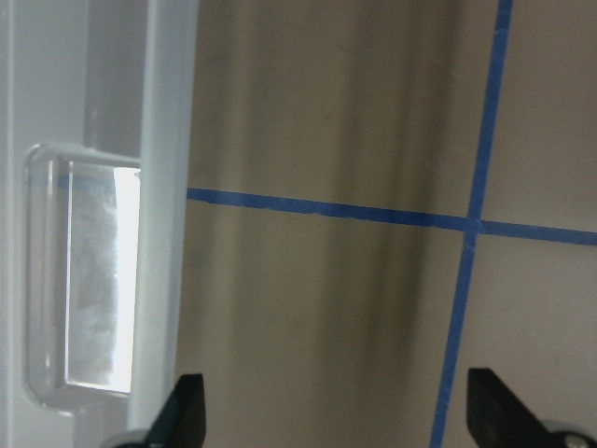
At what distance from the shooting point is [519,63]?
0.30 meters

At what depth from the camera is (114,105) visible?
12.29 inches

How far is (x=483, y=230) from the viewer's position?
318 mm

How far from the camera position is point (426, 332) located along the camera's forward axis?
1.084 feet

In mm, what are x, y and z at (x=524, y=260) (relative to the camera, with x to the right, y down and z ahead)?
(166, 27, 320)

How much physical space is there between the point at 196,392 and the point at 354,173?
21.3 centimetres

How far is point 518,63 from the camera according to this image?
0.30 meters

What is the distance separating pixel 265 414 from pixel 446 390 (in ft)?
0.47

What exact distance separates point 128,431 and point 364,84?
1.066ft

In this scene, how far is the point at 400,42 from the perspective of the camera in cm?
30.1

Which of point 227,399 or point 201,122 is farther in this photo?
point 227,399

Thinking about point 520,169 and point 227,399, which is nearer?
point 520,169

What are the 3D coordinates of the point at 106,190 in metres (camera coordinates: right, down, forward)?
(-0.144, -0.025, 0.322)

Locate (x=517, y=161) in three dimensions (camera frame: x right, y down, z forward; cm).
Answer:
(15.5, -4.4, 31.0)

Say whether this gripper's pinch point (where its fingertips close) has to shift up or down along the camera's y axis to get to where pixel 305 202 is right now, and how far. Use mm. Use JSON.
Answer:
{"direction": "up", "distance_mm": 74}

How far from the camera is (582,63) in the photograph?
0.30 m

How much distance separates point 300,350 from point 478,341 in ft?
0.44

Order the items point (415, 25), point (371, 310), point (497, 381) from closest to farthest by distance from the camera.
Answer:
point (497, 381)
point (415, 25)
point (371, 310)

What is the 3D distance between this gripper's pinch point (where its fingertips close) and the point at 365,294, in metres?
0.17

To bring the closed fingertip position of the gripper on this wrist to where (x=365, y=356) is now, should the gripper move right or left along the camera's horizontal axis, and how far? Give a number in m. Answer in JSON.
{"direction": "right", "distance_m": 0.038}

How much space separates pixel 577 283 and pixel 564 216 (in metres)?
0.05

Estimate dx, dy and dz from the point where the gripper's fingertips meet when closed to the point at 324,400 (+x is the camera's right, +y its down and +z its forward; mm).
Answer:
(7, 81, 181)

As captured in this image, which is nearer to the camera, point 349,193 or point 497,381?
point 497,381

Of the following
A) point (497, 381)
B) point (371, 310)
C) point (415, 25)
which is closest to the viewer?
point (497, 381)

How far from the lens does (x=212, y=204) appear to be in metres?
0.32

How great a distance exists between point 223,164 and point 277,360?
0.16m

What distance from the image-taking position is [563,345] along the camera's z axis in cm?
32.8
